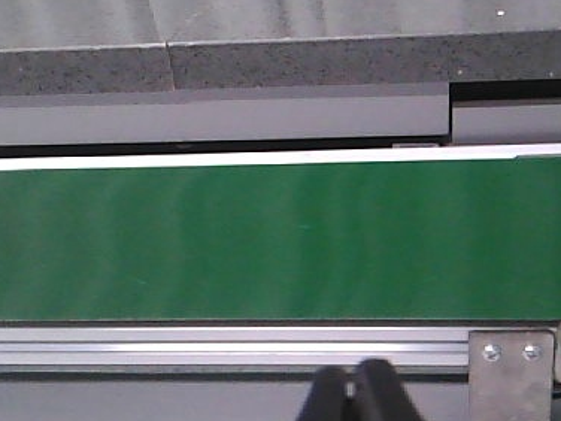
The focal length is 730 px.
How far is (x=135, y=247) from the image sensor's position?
1.218ft

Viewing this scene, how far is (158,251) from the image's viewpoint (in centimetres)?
36.4

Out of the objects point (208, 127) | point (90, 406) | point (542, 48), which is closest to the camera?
point (90, 406)

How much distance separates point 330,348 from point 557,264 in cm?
10.7

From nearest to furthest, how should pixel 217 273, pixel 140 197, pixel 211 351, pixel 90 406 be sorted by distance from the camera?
1. pixel 211 351
2. pixel 217 273
3. pixel 90 406
4. pixel 140 197

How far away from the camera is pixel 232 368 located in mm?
318

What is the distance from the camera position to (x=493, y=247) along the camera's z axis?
33.4 centimetres

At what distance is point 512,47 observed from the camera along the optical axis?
0.538m

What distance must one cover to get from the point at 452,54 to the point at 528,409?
323mm

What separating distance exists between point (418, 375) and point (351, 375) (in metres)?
0.240

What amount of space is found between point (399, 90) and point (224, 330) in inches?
13.12

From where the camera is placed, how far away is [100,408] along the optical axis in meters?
0.376

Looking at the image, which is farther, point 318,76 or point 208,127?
point 208,127

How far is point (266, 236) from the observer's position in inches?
14.41

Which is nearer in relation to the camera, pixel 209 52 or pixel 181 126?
pixel 209 52

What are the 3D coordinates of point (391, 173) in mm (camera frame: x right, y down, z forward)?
(63, -21, 411)

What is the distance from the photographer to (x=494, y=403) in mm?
300

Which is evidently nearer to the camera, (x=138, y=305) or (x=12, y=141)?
(x=138, y=305)

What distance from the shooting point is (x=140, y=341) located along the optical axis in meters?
0.316

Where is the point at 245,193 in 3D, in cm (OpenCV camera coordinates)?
(-1.9, -0.9, 40.9)

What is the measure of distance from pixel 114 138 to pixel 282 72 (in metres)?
0.163

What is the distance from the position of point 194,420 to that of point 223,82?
1.013 feet

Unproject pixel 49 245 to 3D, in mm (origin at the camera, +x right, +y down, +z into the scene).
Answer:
(-115, 18, 382)
